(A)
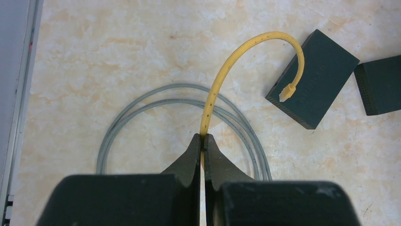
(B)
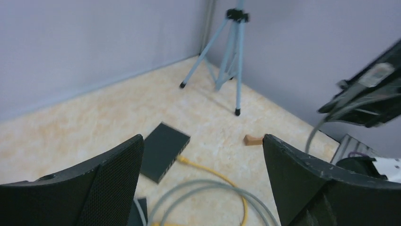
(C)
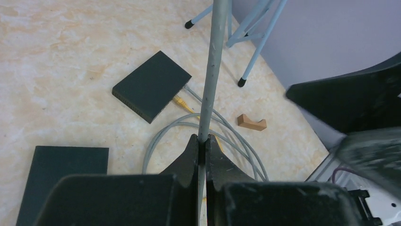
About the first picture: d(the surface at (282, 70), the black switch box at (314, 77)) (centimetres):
5.7
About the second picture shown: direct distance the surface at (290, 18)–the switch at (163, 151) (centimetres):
62.2
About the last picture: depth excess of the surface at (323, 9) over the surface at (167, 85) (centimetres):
14.6
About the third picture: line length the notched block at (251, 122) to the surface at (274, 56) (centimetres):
36.0
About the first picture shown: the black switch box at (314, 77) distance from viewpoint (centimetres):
36.3
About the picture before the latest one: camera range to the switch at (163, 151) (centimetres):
53.3
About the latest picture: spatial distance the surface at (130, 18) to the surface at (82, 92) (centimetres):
25.3
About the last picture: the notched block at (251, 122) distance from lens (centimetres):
52.3
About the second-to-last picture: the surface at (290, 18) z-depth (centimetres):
71.1
